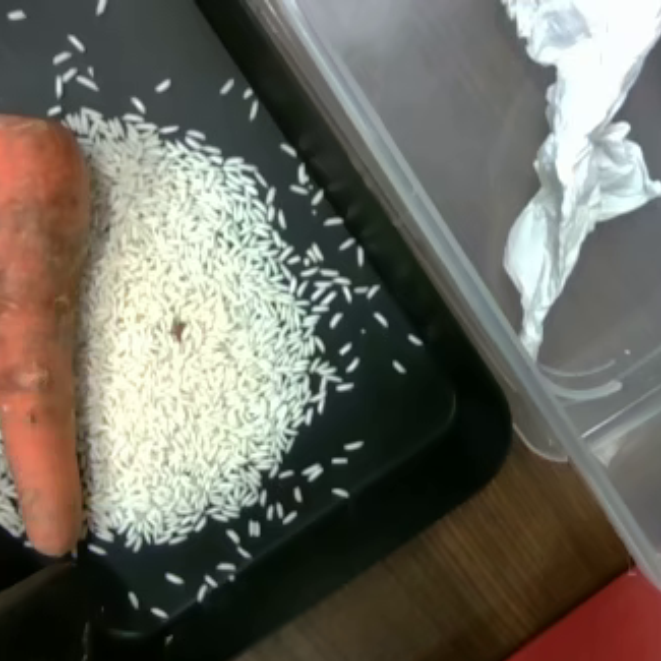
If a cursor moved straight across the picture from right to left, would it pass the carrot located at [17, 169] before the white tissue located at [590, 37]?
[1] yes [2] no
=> 2
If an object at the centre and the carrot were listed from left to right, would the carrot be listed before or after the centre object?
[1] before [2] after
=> 1
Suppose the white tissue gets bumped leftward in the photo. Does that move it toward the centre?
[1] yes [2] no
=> 1
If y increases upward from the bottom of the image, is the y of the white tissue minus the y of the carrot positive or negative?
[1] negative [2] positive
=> 2
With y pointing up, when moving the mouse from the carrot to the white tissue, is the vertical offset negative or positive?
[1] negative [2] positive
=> 2
